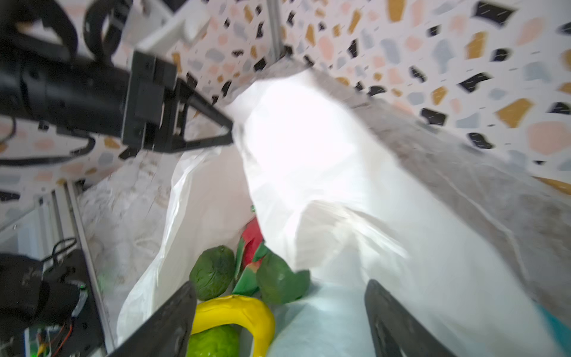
wrist-cam end effector alignment to the fruits at pixel x=241, y=311: Left 5 cm, down 16 cm.
left-right and up-down from the gripper's centerline to the plastic bag at pixel x=308, y=148: Right 2 cm, up 4 cm.
depth to the plastic bag at pixel x=308, y=148: 16 cm.
